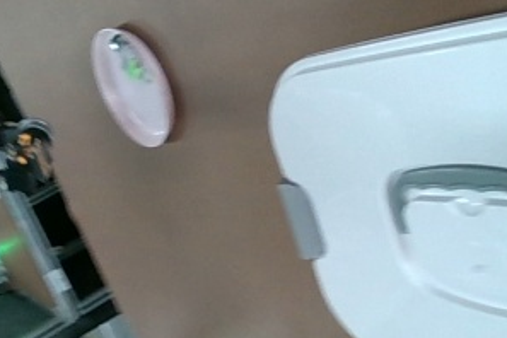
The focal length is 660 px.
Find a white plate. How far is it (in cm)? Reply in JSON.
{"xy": [128, 75], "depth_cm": 95.2}
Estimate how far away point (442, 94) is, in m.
0.349
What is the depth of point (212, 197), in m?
0.950
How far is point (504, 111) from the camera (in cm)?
32.4
